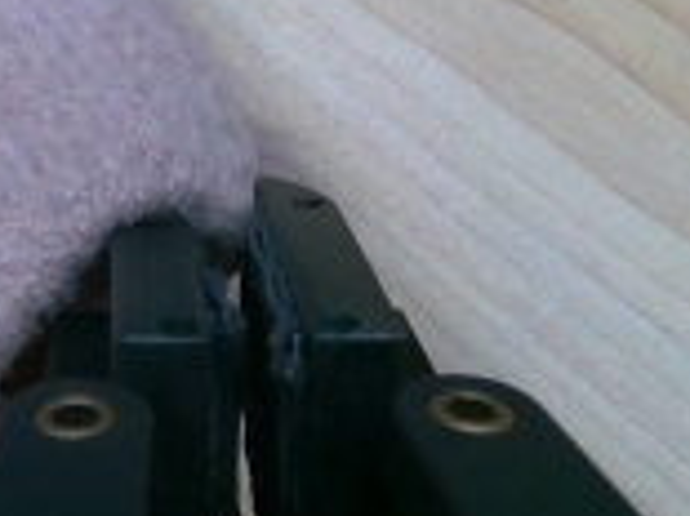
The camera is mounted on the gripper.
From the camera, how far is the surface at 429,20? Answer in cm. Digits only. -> 17.8
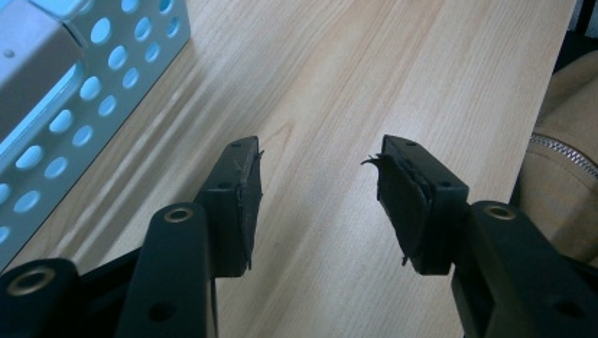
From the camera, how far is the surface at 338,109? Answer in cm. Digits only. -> 16.7
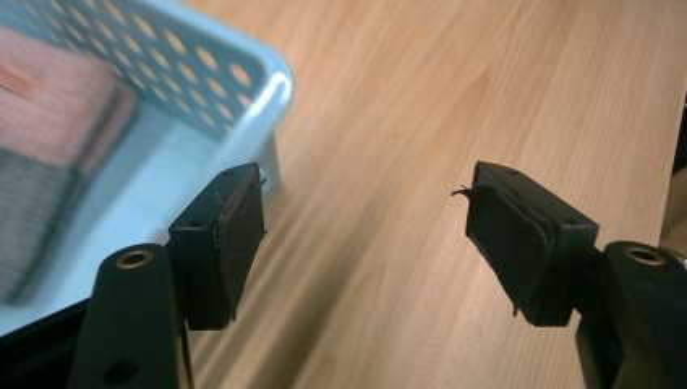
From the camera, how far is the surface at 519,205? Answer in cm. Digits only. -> 8.2
